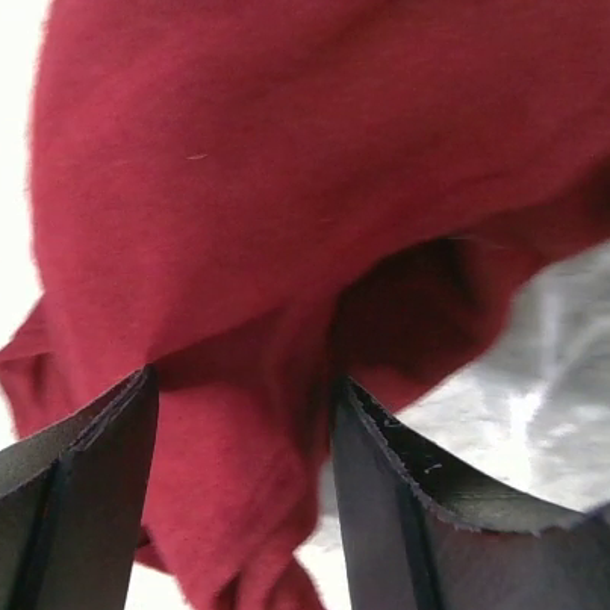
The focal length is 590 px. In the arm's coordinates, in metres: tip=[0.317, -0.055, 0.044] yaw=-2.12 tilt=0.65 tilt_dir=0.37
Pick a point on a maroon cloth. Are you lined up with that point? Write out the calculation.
Maroon cloth: pixel (314, 156)
Spot straight below the gripper: (242, 386)
Gap right in the image ~ 0.020 m
Gap up in the image ~ 0.061 m
Image right, in the arm's axes = (cos(yaw), sin(yaw)) = (cos(-2.12), sin(-2.12)) = (-0.522, -0.853)
Image up, in the arm's axes = (-sin(yaw), cos(yaw)) = (0.853, -0.522)
Move = gap right * image right + gap up * image up = 0.020 * (-0.522, -0.853) + 0.061 * (0.853, -0.522) = (0.042, -0.049) m
New position = tip + move = (0.317, -0.055) + (0.042, -0.049) = (0.359, -0.104) m
Length of the move = sqrt(0.042**2 + (-0.049)**2) = 0.065 m
Lined up (within 0.02 m)? 0.065 >= 0.02, so no
